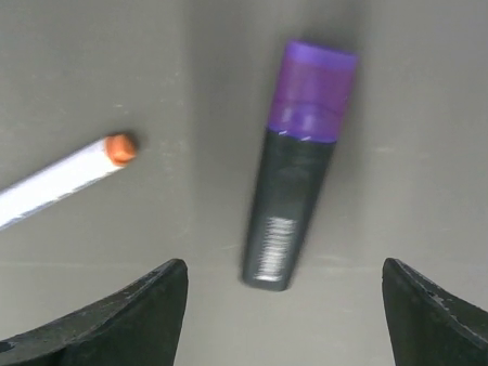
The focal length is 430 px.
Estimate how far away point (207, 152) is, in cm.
17.4
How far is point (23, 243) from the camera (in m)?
0.188
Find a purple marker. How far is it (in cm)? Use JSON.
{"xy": [315, 80], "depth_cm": 14.8}
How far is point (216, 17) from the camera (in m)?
0.152
